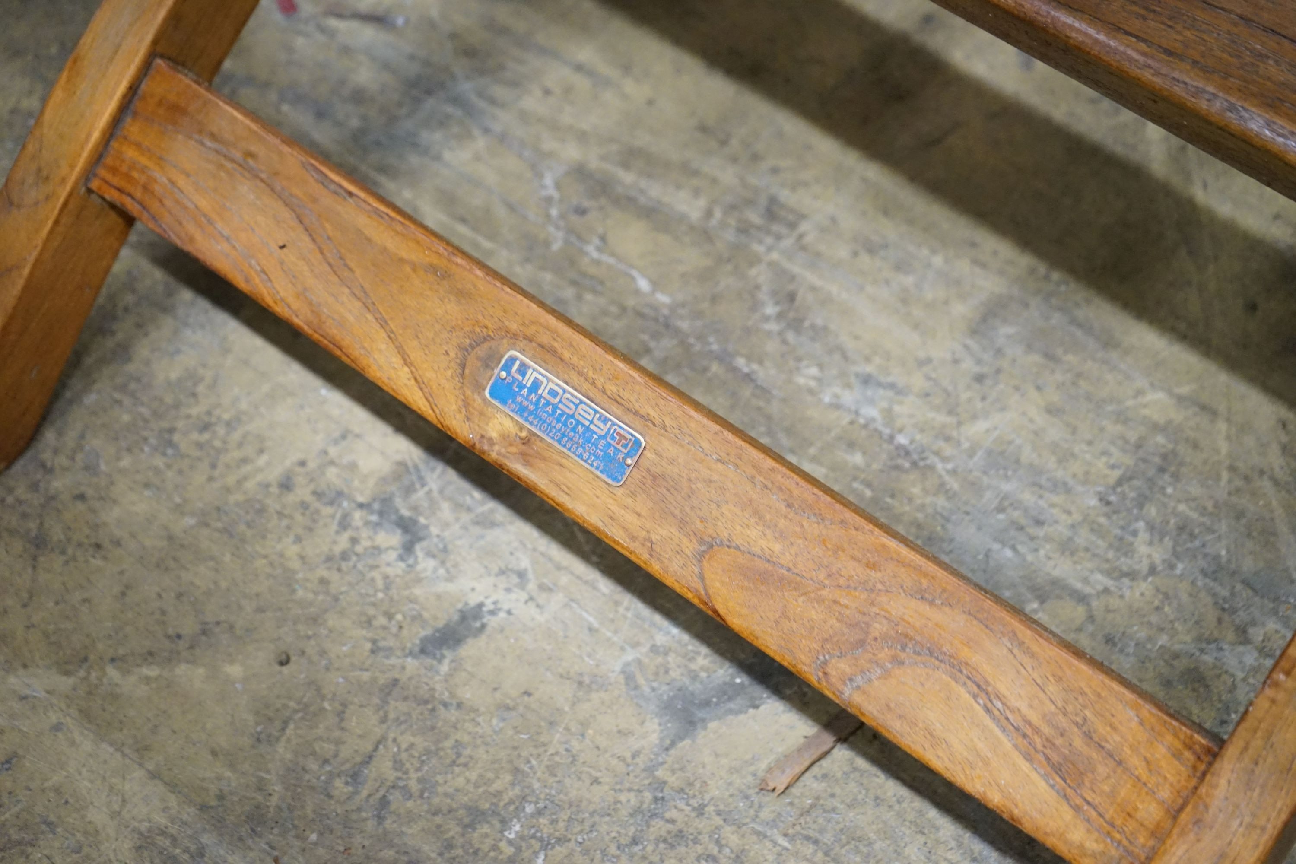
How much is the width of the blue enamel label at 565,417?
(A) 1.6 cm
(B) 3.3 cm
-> A
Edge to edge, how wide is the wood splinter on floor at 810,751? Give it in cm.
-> 0.8 cm
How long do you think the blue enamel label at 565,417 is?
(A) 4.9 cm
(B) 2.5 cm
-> A
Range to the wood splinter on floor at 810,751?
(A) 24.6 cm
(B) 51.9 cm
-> B
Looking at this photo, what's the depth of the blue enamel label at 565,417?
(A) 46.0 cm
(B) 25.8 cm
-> A
